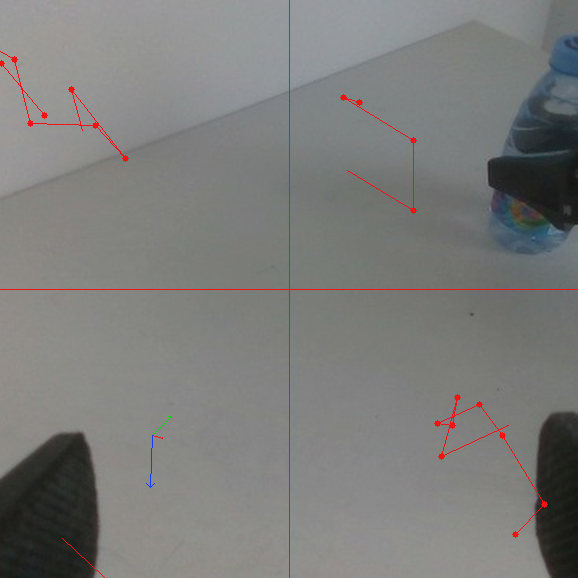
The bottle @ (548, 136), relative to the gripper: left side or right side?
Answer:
Right
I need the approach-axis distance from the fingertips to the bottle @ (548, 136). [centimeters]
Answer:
About 40.7 cm
